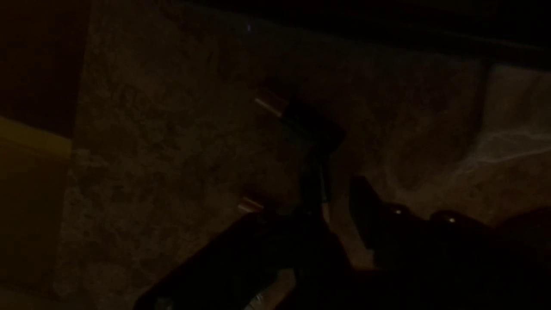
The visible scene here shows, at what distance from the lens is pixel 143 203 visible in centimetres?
18.4

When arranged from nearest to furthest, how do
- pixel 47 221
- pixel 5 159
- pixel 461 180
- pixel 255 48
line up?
pixel 255 48, pixel 461 180, pixel 47 221, pixel 5 159

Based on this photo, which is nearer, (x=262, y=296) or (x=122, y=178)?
(x=122, y=178)

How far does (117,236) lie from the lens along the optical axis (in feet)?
0.64

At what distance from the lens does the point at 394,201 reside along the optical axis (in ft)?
0.59

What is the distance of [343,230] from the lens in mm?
188

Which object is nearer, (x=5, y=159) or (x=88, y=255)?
(x=88, y=255)

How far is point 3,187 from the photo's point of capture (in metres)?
0.56

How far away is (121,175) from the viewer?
0.586ft

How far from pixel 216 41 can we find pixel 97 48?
5.8 centimetres

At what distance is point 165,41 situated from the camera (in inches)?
5.94

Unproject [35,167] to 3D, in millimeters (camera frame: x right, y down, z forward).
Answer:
(-493, 21, 644)

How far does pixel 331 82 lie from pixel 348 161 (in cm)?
4.4

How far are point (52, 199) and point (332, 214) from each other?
592mm

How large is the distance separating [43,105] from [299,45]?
0.79m

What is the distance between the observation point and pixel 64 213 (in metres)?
0.19

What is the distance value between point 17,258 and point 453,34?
0.56m

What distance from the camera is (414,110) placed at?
0.16 meters

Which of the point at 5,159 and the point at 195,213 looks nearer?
the point at 195,213

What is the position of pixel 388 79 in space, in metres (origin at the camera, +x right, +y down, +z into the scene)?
(0.055, -0.038, 0.155)

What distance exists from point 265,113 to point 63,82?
0.73m

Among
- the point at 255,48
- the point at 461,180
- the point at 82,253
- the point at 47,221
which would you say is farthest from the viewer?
the point at 47,221

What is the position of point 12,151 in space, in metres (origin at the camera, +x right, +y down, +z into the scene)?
(-0.558, -0.011, 0.666)
